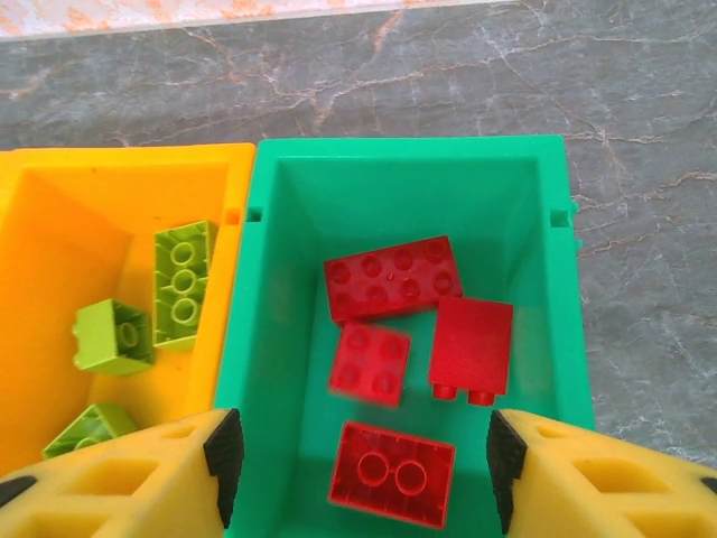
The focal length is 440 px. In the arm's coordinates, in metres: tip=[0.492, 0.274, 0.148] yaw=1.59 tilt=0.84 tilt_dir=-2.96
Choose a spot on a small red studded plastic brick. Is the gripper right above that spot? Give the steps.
Small red studded plastic brick: at (389, 473)
Going straight down, the gripper lands at: (406, 432)
Error right in the image ≈ -0.008 m
Error up in the image ≈ -0.016 m
Image right, in the arm's axes = (cos(yaw), sin(yaw)) = (cos(1.59), sin(1.59)) = (-0.019, 1.000)
Image up, in the arm's axes = (-sin(yaw), cos(yaw)) = (-1.000, -0.019)
Move = error right × image right + error up × image up = -0.008 × (-0.019, 1.000) + (-0.016) × (-1.000, -0.019) = (0.016, -0.008) m
Goal = tip + move = (0.492, 0.274) + (0.016, -0.008) = (0.508, 0.266) m
Distance to move = √(0.016² + (-0.008)²) = 0.018 m
Lined up (within 0.02 m)? 0.018 < 0.02, so yes
